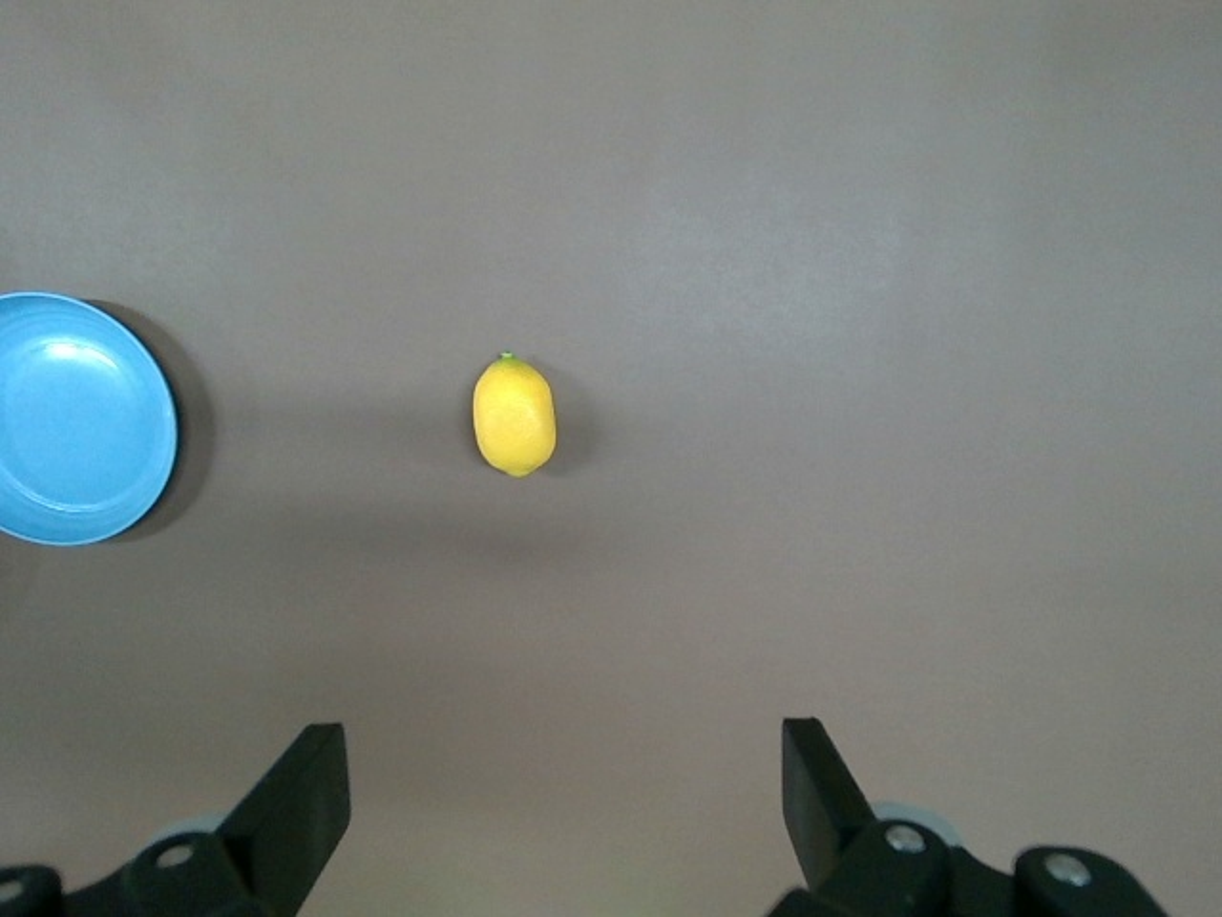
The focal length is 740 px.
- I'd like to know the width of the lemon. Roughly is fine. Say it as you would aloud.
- six centimetres
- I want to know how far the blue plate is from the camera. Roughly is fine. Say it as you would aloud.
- fifty-nine centimetres
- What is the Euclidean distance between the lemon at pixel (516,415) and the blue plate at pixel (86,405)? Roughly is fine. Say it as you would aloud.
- thirty-six centimetres
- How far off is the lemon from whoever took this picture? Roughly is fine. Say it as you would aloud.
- fifty-four centimetres
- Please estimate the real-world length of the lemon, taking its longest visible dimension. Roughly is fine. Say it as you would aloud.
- nine centimetres
